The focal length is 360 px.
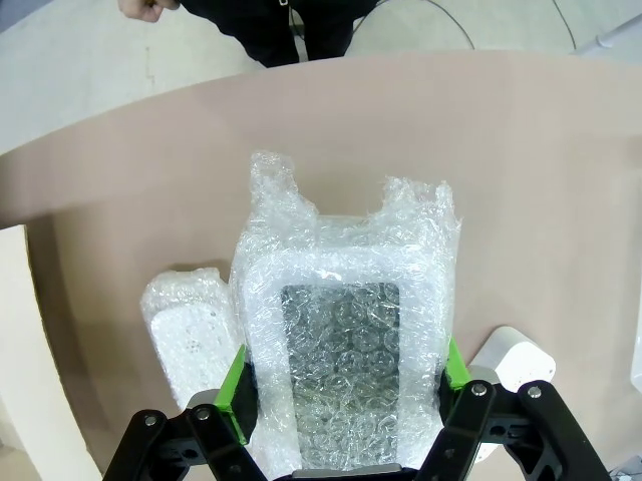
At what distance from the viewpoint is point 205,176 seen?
1.038 feet

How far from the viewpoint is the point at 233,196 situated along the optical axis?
318 millimetres

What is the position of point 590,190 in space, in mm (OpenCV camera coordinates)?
(286, -58, 307)

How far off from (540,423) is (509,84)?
32.5 centimetres

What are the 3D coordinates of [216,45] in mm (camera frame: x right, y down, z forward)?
(-369, -706, 1114)

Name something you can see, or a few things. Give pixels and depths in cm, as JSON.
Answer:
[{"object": "wrapped clock", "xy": [186, 336], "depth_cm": 28.1}]

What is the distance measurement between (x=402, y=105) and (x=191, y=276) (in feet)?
0.776

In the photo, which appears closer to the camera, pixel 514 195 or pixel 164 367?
pixel 164 367

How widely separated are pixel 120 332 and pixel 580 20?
6.455 feet

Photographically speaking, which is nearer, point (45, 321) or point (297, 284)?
point (297, 284)

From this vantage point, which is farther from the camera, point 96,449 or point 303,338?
point 96,449

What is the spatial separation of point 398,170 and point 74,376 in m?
0.429

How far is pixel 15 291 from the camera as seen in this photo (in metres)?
0.220

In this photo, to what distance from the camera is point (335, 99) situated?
306mm

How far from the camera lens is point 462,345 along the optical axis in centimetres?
33.0

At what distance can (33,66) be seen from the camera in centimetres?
112.8

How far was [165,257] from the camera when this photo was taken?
32.6cm

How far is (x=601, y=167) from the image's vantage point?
0.303 meters
